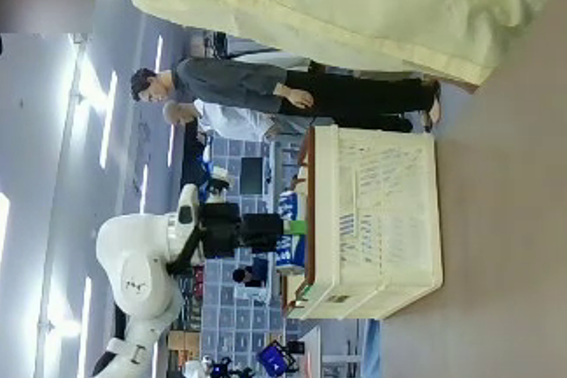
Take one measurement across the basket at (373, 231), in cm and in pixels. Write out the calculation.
Physical size ≈ 19.4 cm
Edges: (313, 222), (439, 233)
Apparent size = √((439 − 313)² + (233 − 222)²) = 126 px
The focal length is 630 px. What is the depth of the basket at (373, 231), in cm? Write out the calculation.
Depth = focal length × physical size ÷ apparent size = 630 × 19.4 ÷ 126 = 97.0 cm
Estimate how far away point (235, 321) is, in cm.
580.2
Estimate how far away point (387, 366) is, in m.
1.216
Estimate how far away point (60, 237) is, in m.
4.732
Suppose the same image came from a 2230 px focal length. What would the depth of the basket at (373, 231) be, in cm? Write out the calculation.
Depth = focal length × physical size ÷ apparent size = 2230 × 19.4 ÷ 126 = 343.3 cm
